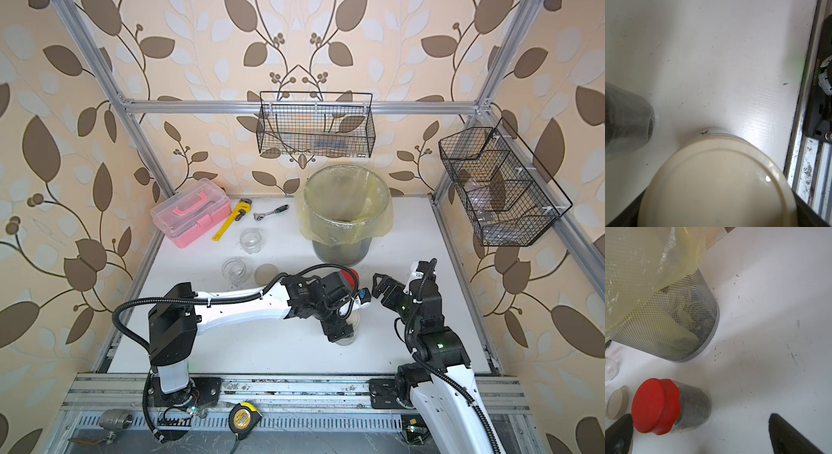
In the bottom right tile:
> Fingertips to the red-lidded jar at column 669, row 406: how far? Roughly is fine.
The fingertips are 10 cm from the red-lidded jar at column 669, row 406.
